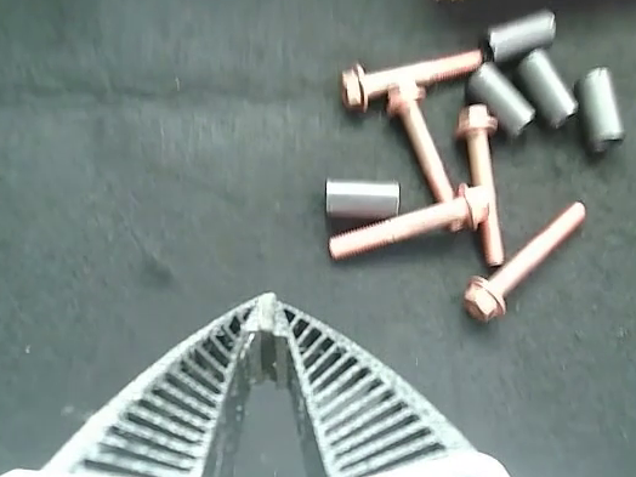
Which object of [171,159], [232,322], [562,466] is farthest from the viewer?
[171,159]

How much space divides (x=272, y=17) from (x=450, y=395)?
0.669 ft

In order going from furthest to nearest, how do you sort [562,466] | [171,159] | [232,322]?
[171,159], [562,466], [232,322]

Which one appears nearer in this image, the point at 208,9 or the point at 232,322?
the point at 232,322

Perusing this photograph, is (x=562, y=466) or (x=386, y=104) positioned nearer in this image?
(x=562, y=466)

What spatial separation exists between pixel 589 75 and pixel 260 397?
21.3cm

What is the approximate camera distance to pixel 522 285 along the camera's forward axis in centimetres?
24.7

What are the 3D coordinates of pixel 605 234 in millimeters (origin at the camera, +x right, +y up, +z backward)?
(134, 2, -253)

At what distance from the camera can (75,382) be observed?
9.29 inches

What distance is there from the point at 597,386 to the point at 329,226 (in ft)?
0.450

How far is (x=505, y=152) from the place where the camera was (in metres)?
0.264

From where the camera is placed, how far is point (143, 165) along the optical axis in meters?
0.262

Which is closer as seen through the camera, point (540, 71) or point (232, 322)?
point (232, 322)

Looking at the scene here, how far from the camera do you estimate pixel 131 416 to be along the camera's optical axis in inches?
3.57

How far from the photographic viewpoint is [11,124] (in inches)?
10.53

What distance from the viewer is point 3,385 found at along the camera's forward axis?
23.6 centimetres

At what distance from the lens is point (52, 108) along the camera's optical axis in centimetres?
27.0

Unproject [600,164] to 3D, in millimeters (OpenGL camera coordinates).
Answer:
(136, 36, -263)

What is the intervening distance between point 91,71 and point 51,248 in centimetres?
9.0

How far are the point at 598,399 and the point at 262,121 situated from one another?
0.649 feet

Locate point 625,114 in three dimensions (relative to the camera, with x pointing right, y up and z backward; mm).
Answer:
(153, 62, -270)

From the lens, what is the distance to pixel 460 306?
0.245 meters

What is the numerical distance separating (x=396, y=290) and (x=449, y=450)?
0.537 feet
